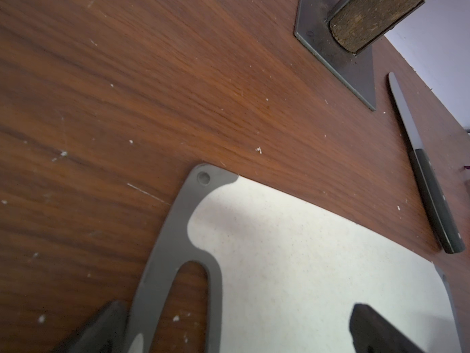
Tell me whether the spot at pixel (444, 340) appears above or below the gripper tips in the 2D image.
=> below
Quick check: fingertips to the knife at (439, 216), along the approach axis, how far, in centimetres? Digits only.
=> 17.3
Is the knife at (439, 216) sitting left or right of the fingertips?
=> right
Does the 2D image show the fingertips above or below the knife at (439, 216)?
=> below
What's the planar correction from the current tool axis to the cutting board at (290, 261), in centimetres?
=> right by 3.5, down by 2.8
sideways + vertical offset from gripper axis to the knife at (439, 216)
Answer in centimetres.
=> right by 25.5, down by 8.4
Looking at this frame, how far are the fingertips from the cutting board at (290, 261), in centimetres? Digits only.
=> 6.6
